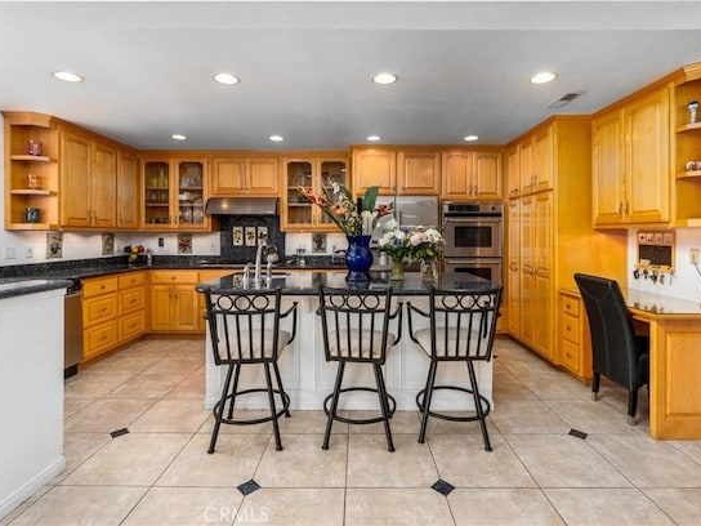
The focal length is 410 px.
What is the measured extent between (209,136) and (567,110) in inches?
140

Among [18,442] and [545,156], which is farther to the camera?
[545,156]

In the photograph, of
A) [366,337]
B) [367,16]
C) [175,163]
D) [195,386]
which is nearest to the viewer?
[367,16]

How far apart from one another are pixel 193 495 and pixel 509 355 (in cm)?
348

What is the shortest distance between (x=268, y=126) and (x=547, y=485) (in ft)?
12.0

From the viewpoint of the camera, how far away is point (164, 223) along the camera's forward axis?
5358mm

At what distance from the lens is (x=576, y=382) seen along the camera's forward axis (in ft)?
11.9

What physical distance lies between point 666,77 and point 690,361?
191cm

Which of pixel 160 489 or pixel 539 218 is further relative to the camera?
pixel 539 218

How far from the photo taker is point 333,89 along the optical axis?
3.10 m

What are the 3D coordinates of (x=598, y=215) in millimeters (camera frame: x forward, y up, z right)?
(3784, 422, 2212)

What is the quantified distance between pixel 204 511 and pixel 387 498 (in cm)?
86

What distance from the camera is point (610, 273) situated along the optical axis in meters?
3.91

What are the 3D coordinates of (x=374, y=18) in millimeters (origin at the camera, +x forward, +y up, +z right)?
(1450, 857, 81)

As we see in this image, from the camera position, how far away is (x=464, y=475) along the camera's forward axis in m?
2.20

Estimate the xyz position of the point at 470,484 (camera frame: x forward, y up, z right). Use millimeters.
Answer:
(2125, -1124, 610)

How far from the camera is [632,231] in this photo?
382 centimetres

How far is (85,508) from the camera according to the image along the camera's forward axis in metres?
1.86

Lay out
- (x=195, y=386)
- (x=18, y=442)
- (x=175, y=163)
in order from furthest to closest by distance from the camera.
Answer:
1. (x=175, y=163)
2. (x=195, y=386)
3. (x=18, y=442)

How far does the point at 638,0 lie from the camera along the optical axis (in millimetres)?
1397

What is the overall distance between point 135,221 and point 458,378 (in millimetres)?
4399

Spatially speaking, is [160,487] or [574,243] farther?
[574,243]

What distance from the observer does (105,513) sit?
1833mm
